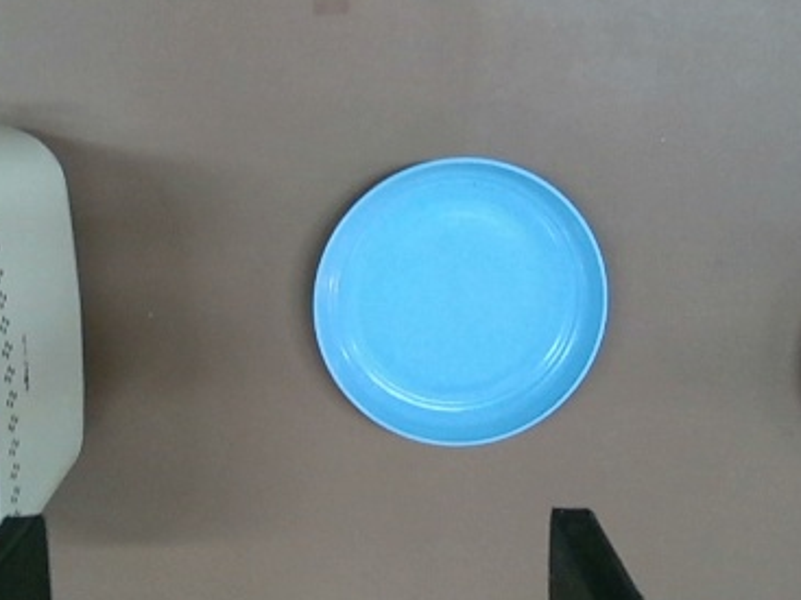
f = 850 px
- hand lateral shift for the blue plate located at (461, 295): Right 8.0 cm.
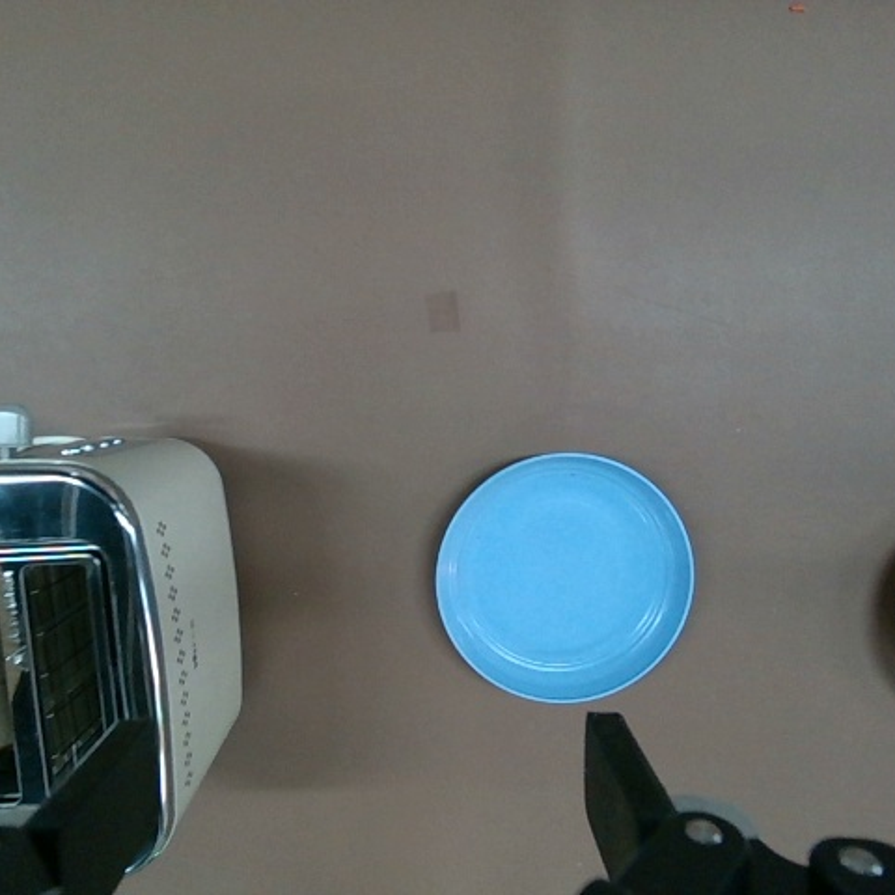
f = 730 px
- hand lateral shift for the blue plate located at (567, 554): Right 12.4 cm.
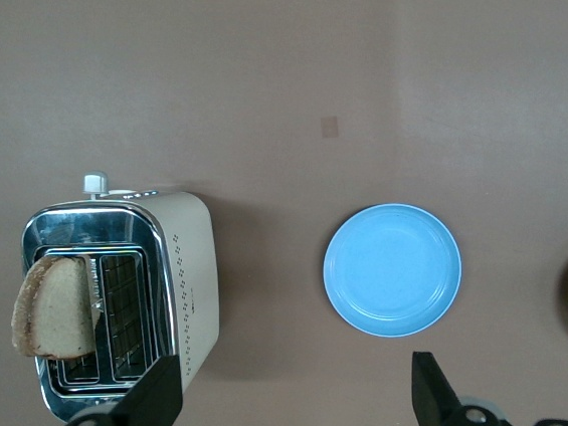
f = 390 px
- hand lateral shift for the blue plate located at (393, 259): Right 11.2 cm.
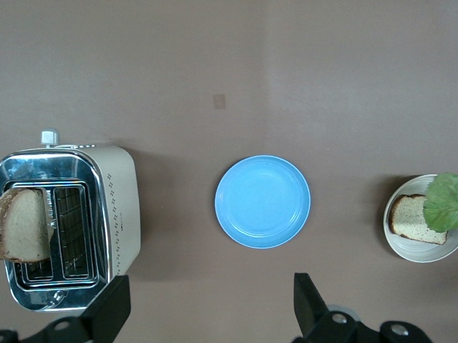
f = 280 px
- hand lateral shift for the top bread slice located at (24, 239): Left 27.5 cm.
